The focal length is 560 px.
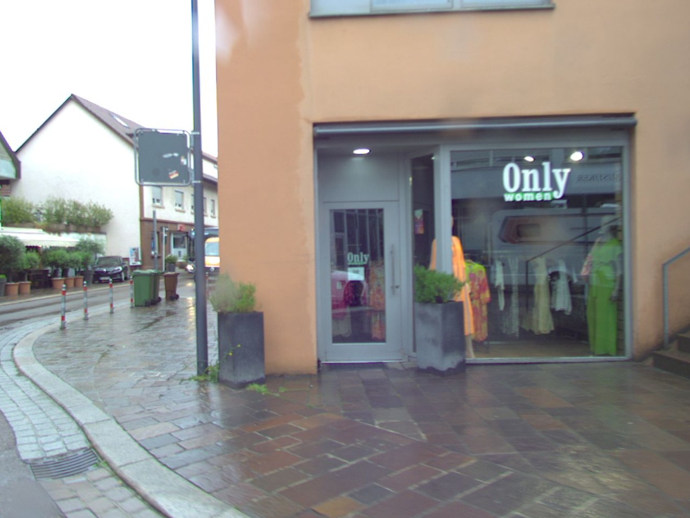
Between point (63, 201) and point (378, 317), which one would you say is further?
point (63, 201)

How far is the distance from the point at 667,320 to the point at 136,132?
21.2 feet

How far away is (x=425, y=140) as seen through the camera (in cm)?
681

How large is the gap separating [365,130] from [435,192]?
6.41ft

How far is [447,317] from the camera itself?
640 cm

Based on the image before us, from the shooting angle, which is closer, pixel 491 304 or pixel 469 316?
pixel 469 316

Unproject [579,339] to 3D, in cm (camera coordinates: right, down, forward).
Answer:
(352, 119, 904)

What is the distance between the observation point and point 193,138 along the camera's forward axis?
6551 mm

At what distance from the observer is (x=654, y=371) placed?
6.77 metres

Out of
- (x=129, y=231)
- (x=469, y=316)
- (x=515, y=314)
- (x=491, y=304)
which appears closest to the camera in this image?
(x=469, y=316)

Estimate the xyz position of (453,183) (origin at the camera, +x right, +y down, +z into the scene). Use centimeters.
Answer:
(127, -86, 685)

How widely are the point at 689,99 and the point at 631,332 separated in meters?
2.68

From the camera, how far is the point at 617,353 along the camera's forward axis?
7.21m

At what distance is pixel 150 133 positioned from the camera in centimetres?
642

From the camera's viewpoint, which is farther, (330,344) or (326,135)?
(330,344)

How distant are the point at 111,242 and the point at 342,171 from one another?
29110mm

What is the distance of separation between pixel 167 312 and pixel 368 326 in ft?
28.9

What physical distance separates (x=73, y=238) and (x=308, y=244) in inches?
1071

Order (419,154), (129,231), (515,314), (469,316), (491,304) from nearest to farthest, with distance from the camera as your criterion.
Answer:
(469,316) < (419,154) < (491,304) < (515,314) < (129,231)

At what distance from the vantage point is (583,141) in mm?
6991

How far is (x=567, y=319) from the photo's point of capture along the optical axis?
347 inches

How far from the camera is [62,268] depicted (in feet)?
79.4

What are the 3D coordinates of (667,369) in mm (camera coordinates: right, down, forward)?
(3457, 1164, 6558)
